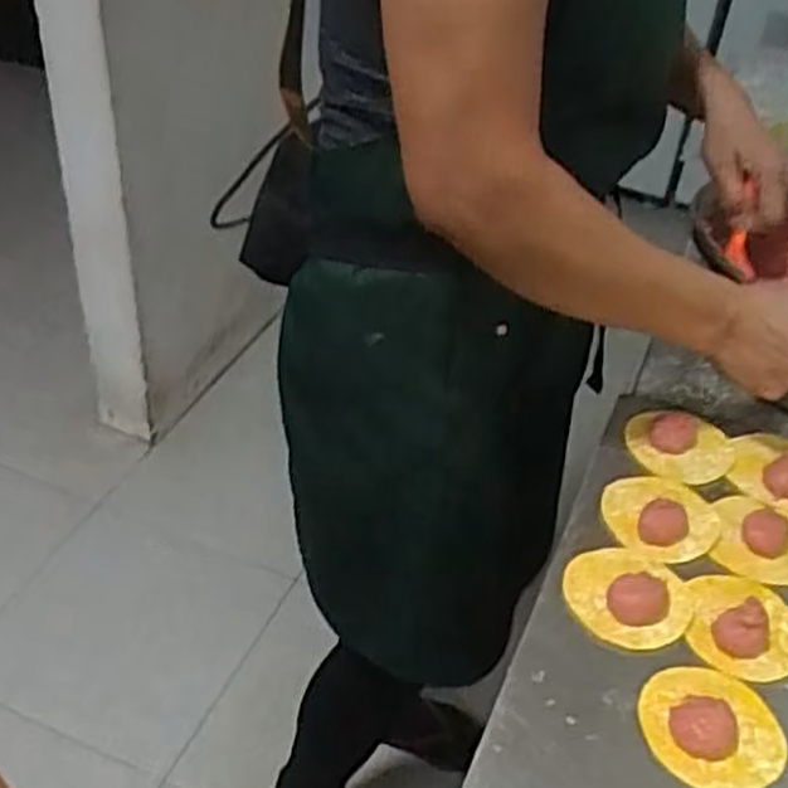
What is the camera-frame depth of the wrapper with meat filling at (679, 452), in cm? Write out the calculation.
Opposite edges: (624, 426), (733, 463)
True span across the view ≈ 9.0 cm
Span in the image = sqrt((733 - 624)^2 + (463 - 426)^2) = 115 px
Focal length ≈ 970 px
Distance from the camera = focal length * true span / span in the image = 970 * 9.0 / 115 = 75.9 cm
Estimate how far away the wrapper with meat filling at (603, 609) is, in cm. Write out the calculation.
Opposite edges: (562, 597), (691, 598)
True span across the view ≈ 8.7 cm
Span in the image = sqrt((691 - 562)^2 + (598 - 597)^2) = 129 px
Distance from the camera = focal length * true span / span in the image = 970 * 8.7 / 129 = 65.4 cm
